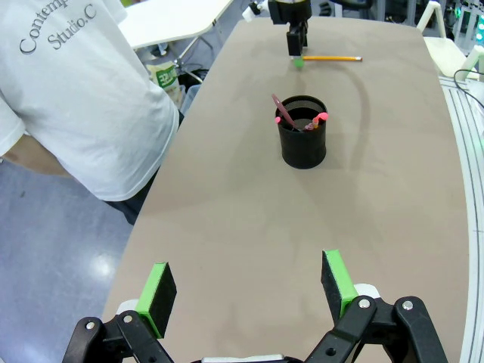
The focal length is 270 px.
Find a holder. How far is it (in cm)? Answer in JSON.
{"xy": [302, 143], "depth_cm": 42.0}
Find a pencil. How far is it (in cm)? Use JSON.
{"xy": [331, 58], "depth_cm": 61.2}
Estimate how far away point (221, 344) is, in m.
0.36
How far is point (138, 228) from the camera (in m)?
0.50
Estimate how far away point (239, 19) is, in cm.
268.0
